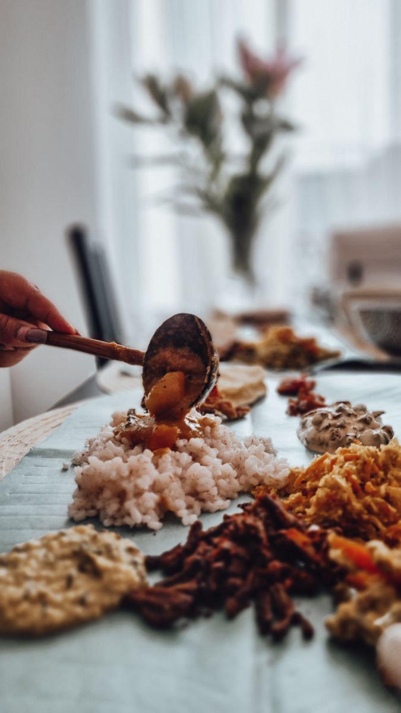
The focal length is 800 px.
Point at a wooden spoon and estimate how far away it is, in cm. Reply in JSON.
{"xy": [160, 353], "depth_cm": 61.8}
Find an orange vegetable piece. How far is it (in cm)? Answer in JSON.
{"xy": [354, 553], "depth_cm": 45.4}
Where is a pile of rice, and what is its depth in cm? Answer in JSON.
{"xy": [169, 477], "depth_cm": 56.3}
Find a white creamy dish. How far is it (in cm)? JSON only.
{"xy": [343, 427], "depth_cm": 64.5}
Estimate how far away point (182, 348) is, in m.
0.613
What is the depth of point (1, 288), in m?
0.642
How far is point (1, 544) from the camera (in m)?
0.513
